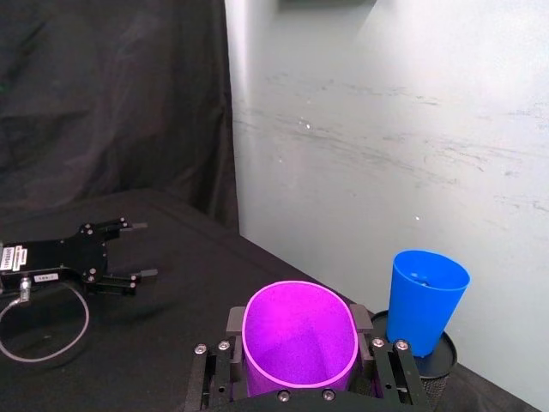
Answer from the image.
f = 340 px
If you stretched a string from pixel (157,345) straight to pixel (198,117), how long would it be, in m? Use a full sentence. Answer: Taking depth into account, pixel (157,345) and pixel (198,117) are 0.631 m apart.
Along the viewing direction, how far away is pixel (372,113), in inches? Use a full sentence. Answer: In camera coordinates, pixel (372,113) has a depth of 28.8 in.
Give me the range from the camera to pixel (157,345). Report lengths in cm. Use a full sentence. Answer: Pixel (157,345) has a depth from the camera of 41.7 cm.
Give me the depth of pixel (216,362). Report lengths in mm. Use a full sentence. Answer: Pixel (216,362) appears at a camera distance of 130 mm.
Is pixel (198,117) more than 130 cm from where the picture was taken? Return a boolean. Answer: False
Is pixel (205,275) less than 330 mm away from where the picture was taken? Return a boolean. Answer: False
